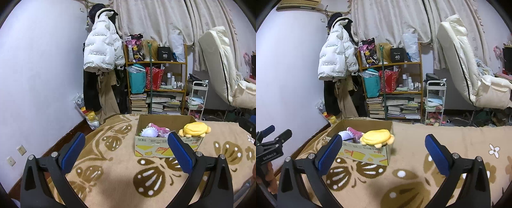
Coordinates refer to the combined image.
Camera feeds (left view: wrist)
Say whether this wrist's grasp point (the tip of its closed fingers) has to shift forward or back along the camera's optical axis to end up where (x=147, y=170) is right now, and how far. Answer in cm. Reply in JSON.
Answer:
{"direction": "forward", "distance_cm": 15.1}

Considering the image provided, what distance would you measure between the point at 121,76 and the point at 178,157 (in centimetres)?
125.6

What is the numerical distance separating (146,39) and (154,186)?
124.9cm

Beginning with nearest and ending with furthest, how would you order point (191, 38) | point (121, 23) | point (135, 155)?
point (135, 155), point (191, 38), point (121, 23)

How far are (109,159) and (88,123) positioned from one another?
97.3 centimetres

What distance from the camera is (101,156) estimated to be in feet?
1.172

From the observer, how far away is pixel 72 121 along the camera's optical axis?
1.090 m

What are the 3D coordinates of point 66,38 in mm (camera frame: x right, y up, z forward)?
(-710, 783, 823)

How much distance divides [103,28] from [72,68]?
0.586 m

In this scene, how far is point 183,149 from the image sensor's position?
7.0 cm

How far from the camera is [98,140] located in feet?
1.505

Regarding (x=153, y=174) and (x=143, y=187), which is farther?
(x=153, y=174)

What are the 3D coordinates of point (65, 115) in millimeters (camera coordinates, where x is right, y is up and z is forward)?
(-712, -132, 987)

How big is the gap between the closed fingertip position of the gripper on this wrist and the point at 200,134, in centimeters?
24.6

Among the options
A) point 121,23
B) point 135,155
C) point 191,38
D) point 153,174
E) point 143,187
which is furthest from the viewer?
point 121,23

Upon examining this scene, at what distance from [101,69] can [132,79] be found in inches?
13.46

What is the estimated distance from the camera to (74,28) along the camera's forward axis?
866 mm

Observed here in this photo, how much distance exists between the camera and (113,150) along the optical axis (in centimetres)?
38.5

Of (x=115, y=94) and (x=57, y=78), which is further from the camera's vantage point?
(x=115, y=94)

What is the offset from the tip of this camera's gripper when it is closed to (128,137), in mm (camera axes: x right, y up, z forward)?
(11, -122, 324)

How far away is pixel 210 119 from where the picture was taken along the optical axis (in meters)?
1.012

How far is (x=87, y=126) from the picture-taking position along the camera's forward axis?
1.292 meters

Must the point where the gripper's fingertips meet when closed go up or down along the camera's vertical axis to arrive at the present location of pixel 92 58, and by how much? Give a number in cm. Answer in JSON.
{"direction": "up", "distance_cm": 40.1}

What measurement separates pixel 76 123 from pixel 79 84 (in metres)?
0.503

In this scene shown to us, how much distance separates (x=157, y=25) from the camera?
0.888 m

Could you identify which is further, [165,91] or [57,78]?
[165,91]

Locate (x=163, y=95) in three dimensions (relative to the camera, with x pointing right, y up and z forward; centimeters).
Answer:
(45.7, 11.1, 114.4)
